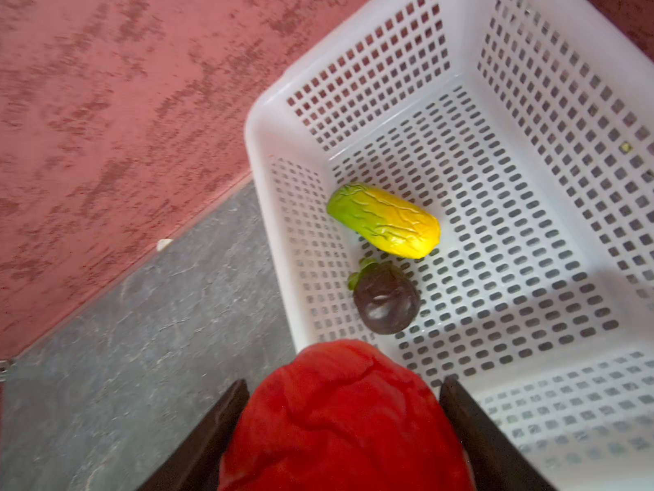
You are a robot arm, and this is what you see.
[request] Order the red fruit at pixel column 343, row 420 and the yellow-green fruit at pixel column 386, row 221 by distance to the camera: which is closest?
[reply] That would be the red fruit.
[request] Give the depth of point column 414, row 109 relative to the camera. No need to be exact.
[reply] The depth is 12 inches.
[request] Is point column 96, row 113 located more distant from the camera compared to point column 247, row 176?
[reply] no
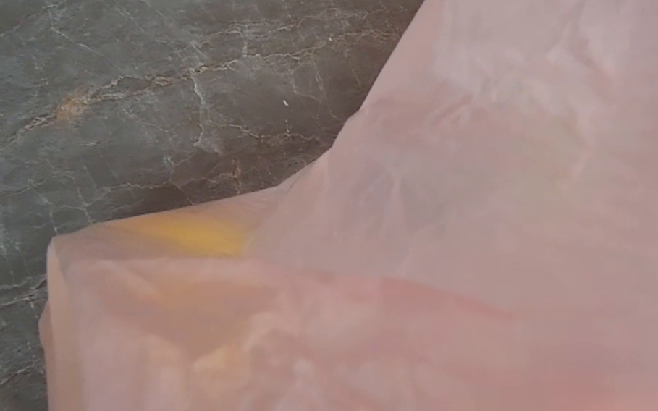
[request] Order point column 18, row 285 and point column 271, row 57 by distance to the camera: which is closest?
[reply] That would be point column 18, row 285.
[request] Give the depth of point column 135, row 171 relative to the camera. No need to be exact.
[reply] The depth is 10 inches.
